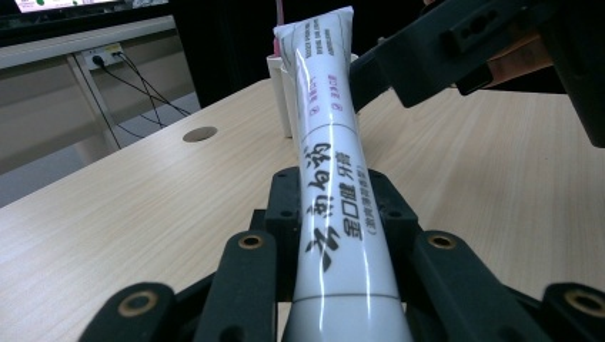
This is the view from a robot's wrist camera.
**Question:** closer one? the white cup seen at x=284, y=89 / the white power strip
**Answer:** the white cup

